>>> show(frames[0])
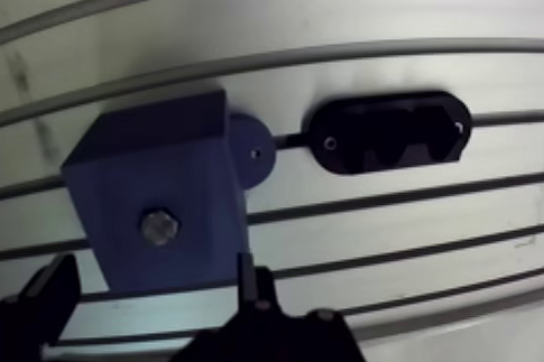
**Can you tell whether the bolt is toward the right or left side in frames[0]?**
left

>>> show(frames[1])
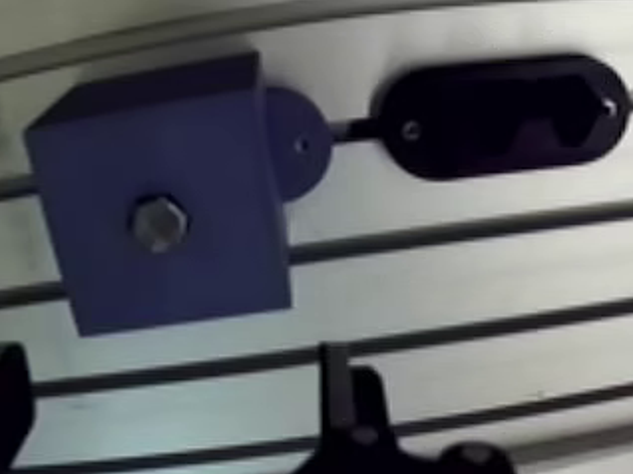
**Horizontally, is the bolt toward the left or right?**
left

